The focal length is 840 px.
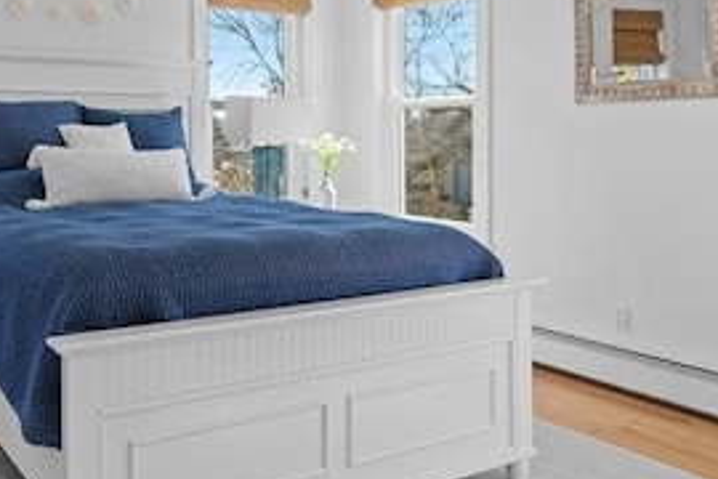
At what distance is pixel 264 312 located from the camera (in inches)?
89.1

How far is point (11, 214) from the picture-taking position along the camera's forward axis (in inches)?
115

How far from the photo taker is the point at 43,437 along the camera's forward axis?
193 cm

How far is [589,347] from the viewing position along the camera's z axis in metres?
4.25

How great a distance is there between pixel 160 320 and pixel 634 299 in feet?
8.51

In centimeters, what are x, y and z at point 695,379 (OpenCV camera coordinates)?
(130, 53, 386)

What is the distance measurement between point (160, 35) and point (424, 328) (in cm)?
272

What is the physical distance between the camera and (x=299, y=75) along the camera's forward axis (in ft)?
17.6

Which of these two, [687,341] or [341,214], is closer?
[341,214]

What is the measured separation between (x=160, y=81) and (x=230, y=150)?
0.74 m

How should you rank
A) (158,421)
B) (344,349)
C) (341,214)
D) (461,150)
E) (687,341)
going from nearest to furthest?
(158,421) < (344,349) < (341,214) < (687,341) < (461,150)

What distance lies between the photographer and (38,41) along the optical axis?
4.10 m

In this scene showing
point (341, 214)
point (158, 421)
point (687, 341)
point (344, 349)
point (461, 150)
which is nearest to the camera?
point (158, 421)

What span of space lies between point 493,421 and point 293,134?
2.29 meters

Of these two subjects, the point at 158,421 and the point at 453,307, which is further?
the point at 453,307

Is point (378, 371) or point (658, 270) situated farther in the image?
point (658, 270)

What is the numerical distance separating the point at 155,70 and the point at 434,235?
233cm

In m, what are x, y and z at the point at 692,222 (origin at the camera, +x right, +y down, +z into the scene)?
(1.32, -0.09, 3.86)

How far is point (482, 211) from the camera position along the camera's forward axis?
475cm

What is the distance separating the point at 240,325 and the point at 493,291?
3.01 feet

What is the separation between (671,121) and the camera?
12.8ft

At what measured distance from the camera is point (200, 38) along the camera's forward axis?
186 inches

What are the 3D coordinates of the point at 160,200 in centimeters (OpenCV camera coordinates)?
(-84, -16, 349)
